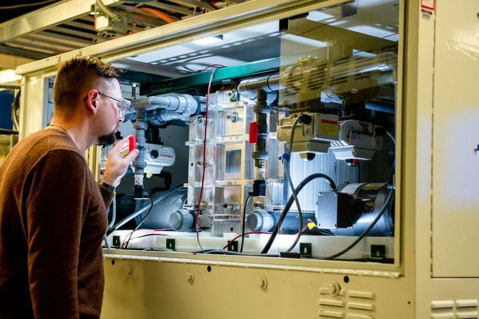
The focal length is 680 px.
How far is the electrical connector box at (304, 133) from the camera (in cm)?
243.2
